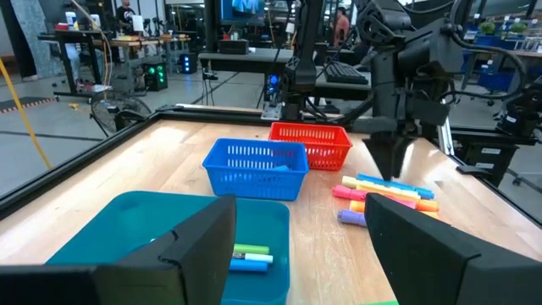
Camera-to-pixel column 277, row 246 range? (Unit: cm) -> 32.8 centimeters
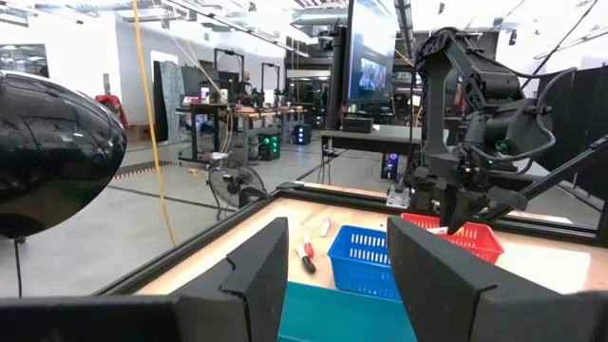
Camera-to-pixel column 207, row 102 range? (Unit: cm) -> 358.1 centimeters
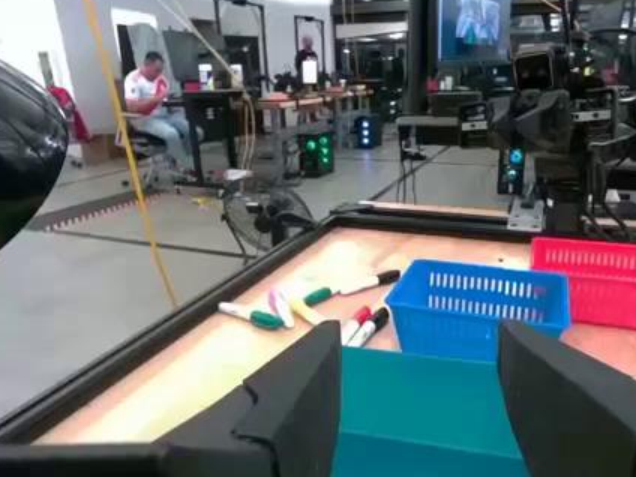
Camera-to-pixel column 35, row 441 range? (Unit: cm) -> 36.8 centimeters
